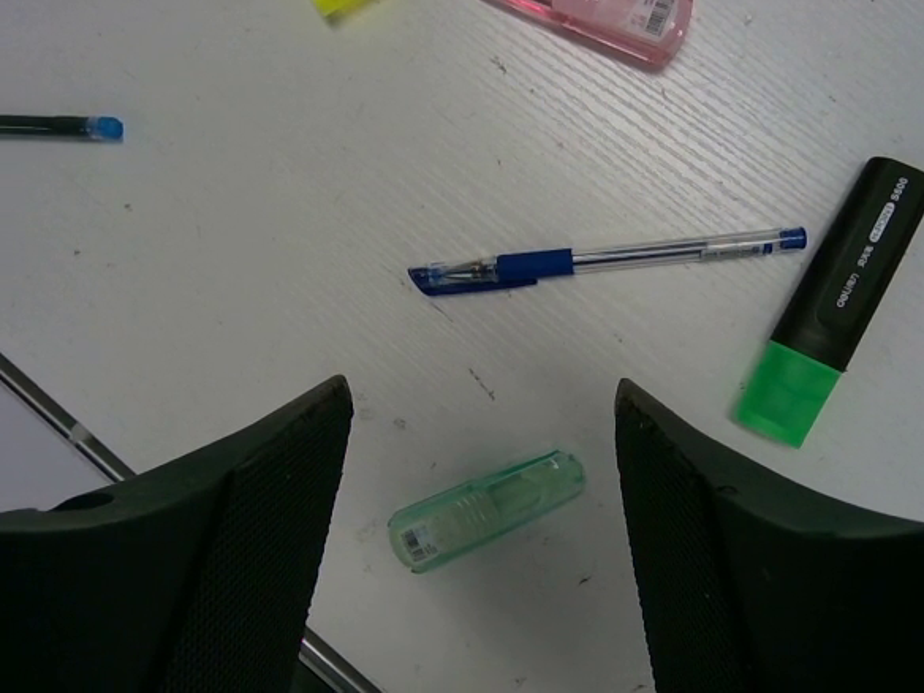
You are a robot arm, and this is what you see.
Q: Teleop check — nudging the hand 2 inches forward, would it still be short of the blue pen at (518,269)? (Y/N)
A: Y
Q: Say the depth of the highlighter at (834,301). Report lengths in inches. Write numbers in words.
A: eight inches
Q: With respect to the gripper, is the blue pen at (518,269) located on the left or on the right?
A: right
